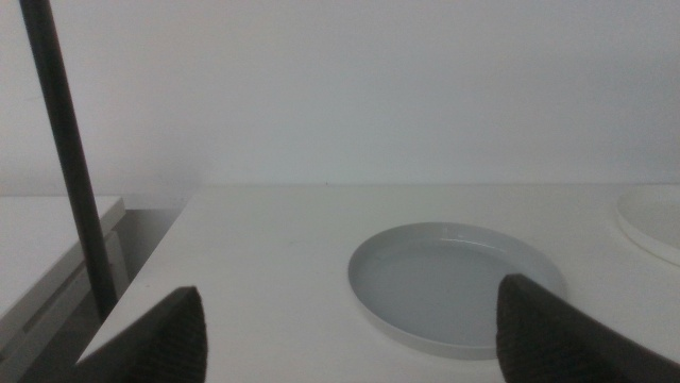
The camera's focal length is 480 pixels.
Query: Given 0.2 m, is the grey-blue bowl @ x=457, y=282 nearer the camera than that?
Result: nope
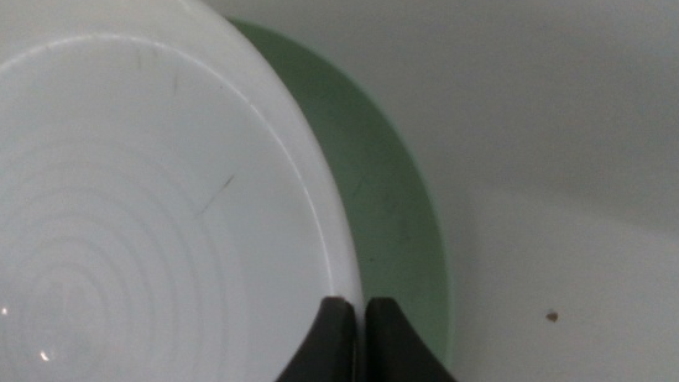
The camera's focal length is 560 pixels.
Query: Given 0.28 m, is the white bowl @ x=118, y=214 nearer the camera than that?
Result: yep
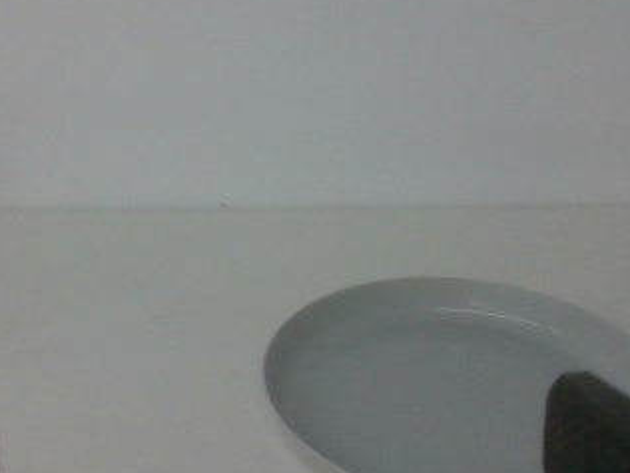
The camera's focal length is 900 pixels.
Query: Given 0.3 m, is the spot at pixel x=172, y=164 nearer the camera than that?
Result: nope
